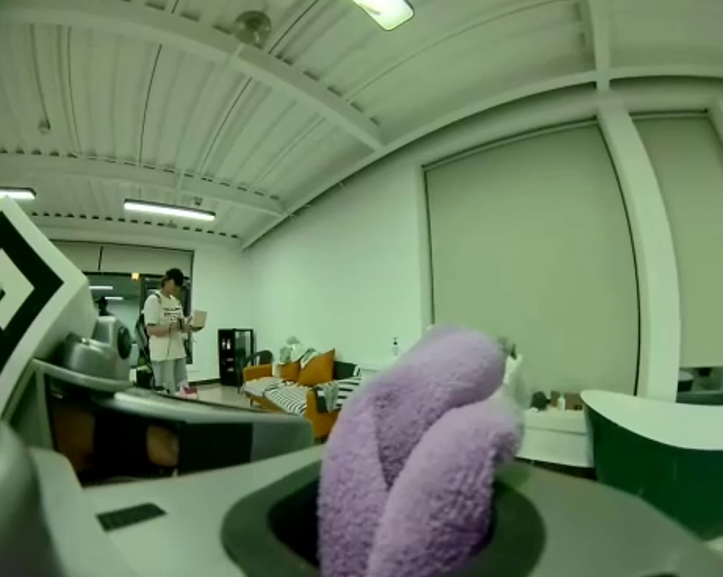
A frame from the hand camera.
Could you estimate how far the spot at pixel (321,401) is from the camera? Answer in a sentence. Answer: The z-distance from the camera to the spot at pixel (321,401) is 66.4 in.
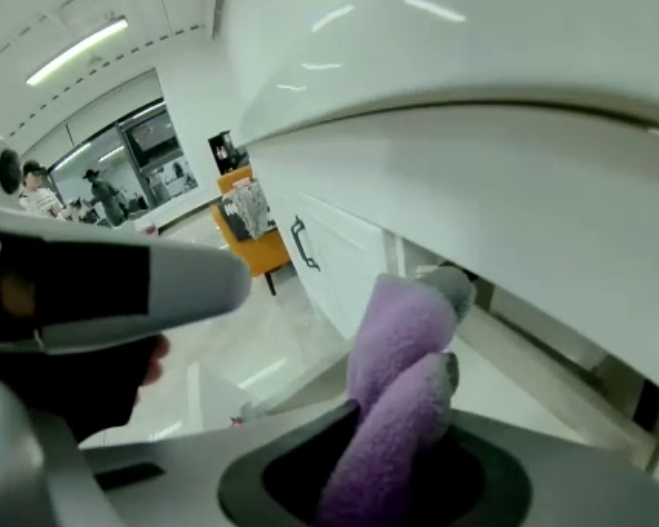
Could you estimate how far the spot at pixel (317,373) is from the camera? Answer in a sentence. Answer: The z-distance from the camera to the spot at pixel (317,373) is 8.0 in.
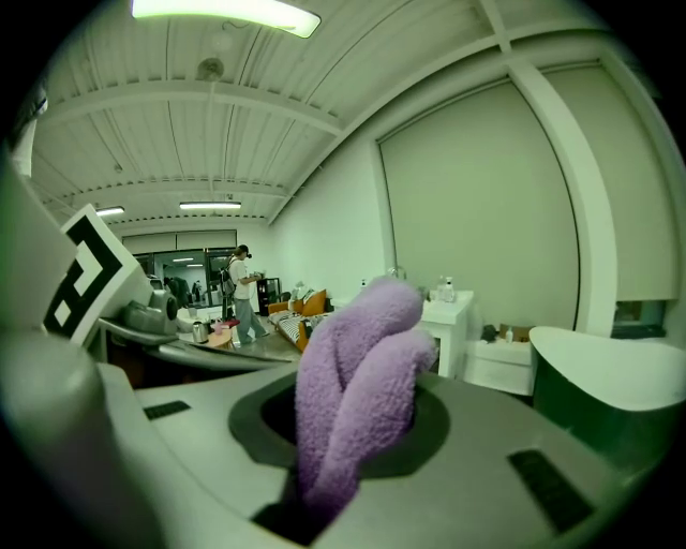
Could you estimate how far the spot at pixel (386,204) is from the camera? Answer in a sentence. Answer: The z-distance from the camera to the spot at pixel (386,204) is 62.8 in.
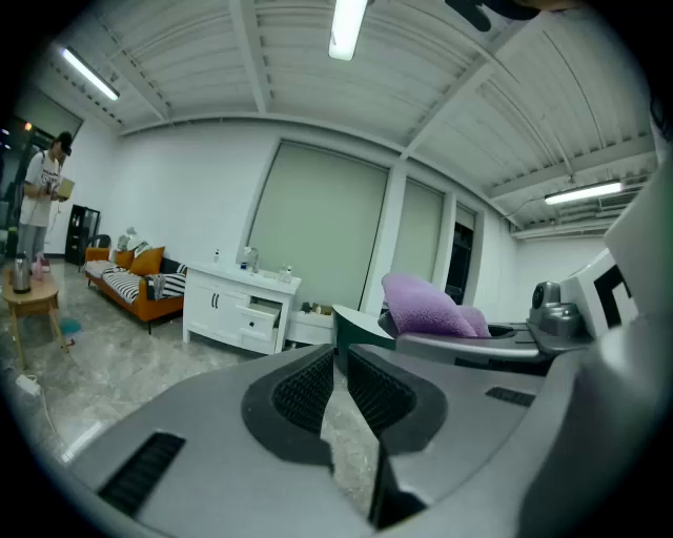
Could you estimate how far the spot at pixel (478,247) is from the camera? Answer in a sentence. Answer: The z-distance from the camera to the spot at pixel (478,247) is 88.4 in.
